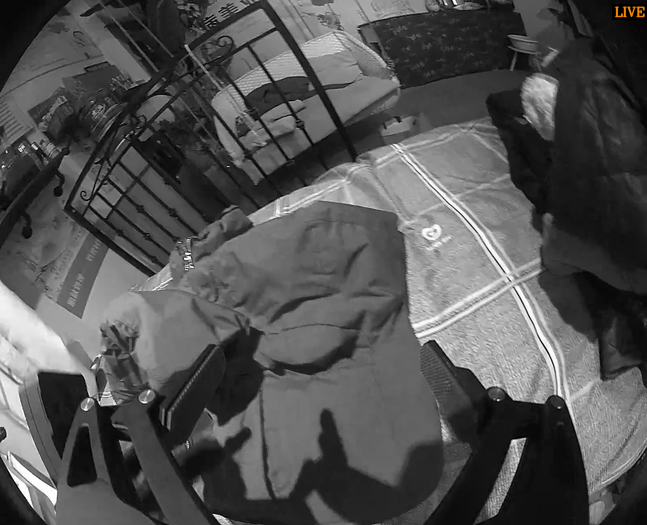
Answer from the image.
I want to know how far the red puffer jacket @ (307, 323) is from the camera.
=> 24 cm, roughly.
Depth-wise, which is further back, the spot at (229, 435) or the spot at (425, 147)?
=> I think the spot at (425, 147).
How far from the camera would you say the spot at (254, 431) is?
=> 21 cm or so.
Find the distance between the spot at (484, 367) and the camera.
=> 20 cm or so.
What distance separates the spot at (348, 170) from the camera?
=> 46 cm from the camera.
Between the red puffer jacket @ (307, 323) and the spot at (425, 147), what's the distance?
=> My estimate is 39 cm.
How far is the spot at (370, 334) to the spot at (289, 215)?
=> Around 16 cm.
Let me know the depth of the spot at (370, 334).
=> Roughly 23 cm from the viewpoint.
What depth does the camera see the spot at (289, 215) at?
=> Roughly 28 cm.
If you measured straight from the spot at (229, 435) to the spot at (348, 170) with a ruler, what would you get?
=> Around 47 cm.
